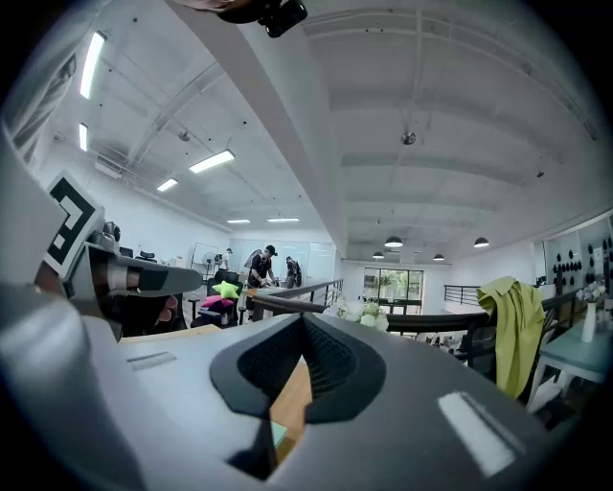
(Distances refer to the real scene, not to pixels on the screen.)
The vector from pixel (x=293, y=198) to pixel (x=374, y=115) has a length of 3.6 metres.
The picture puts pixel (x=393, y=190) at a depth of 3.6 metres.
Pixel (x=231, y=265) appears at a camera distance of 5.9 metres.
